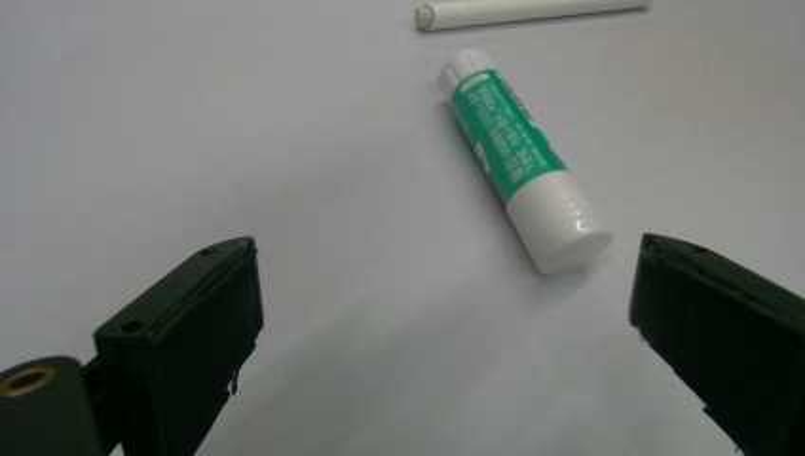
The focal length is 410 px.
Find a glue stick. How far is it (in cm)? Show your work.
Location: (566, 236)
Endpoints: (490, 179), (548, 142)
Size in the image = √((548 - 490)² + (179 - 142)²) = 69 px
Actual size ≈ 2.3 cm
Depth = focal length × actual size / size in the image = 410 × 2.3 / 69 = 13.7 cm
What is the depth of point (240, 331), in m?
0.080
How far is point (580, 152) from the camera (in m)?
0.178
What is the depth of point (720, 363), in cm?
6.9
